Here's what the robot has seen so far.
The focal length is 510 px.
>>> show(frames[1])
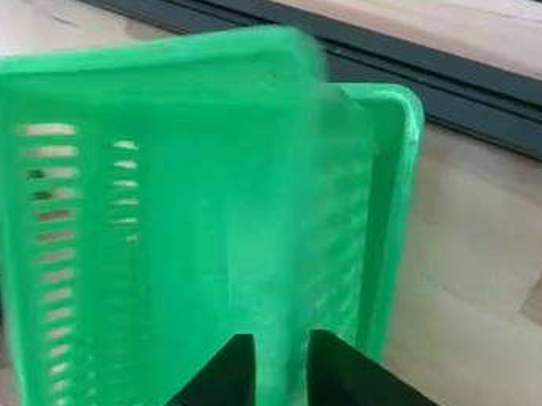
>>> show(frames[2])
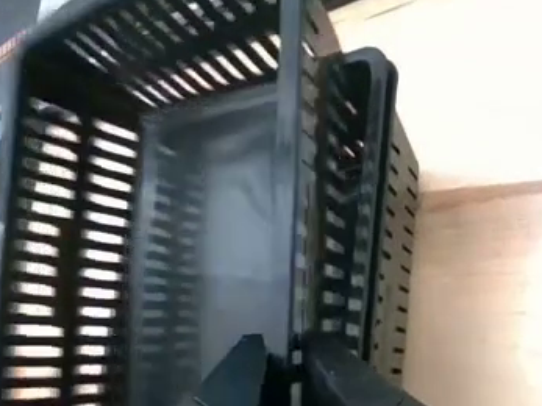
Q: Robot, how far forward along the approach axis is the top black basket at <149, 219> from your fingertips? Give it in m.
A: About 0.097 m.
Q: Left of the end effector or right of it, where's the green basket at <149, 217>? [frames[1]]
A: Left.
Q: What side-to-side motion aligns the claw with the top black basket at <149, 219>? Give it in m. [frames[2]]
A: Left 0.044 m.
